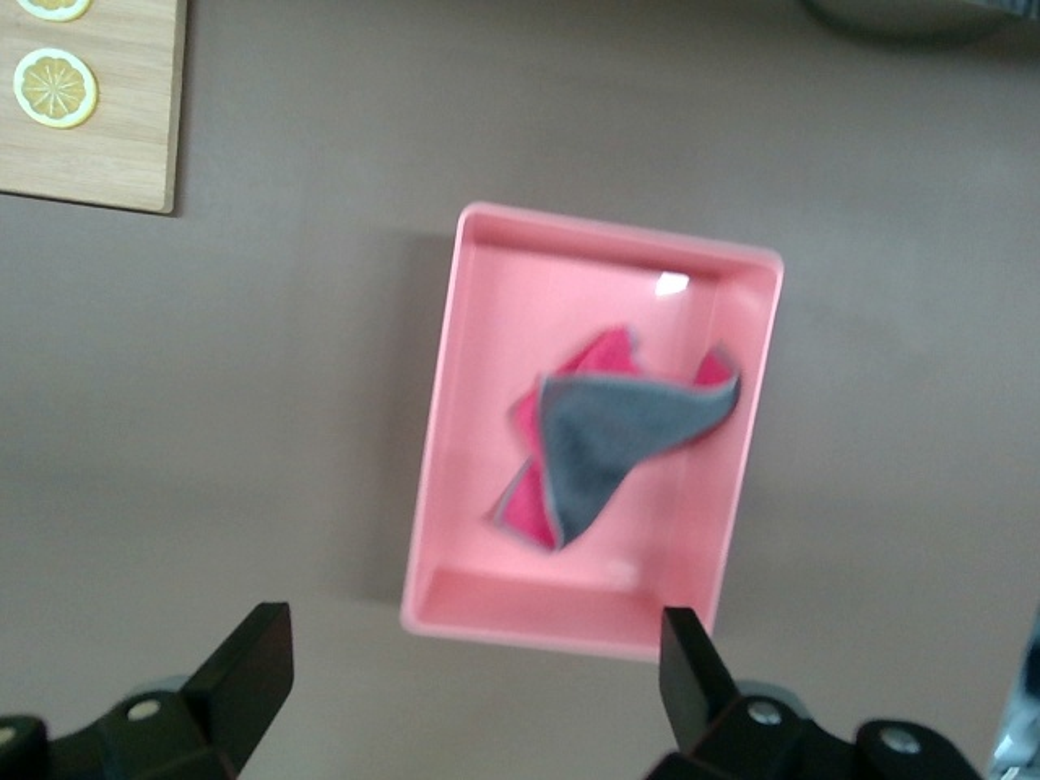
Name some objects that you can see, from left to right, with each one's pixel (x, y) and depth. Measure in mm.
1. lemon slice: [52, 86]; 491 mm
2. wooden cutting board: [124, 156]; 502 mm
3. pink plastic tray: [527, 290]; 554 mm
4. pink and gray cloth: [584, 424]; 550 mm

